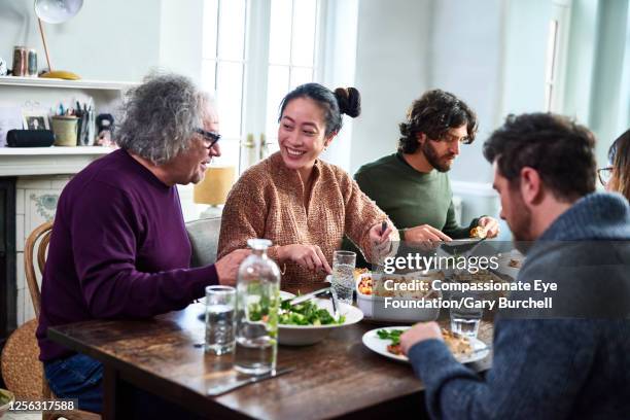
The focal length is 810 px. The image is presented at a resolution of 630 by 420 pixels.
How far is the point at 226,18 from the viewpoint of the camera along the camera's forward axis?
4.77 metres

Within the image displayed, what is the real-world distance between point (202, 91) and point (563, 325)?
1275mm

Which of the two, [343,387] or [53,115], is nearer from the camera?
[343,387]

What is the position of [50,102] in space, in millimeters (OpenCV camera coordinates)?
(-1181, -481, 3639)

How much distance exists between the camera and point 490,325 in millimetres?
2053

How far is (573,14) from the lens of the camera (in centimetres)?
636

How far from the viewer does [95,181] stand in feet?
6.46

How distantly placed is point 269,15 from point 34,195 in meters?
1.97

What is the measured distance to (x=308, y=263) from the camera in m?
2.20

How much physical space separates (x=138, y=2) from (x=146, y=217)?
7.16ft

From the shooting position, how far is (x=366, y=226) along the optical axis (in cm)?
276

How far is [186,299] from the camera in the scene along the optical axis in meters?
1.88

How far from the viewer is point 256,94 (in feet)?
16.3

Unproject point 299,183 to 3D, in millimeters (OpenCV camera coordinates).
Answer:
(-51, -84, 2609)

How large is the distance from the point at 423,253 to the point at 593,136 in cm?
134

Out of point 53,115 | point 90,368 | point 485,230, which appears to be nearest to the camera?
point 90,368

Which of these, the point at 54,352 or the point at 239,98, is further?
the point at 239,98

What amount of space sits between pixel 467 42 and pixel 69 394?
4.17m

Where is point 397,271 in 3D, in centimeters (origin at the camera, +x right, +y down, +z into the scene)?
(26, 19, 252)

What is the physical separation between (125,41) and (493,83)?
2.58 meters

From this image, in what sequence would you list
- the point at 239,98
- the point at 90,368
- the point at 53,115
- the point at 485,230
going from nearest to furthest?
the point at 90,368 < the point at 485,230 < the point at 53,115 < the point at 239,98

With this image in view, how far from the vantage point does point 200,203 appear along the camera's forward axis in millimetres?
4195

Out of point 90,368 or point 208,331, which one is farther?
point 90,368
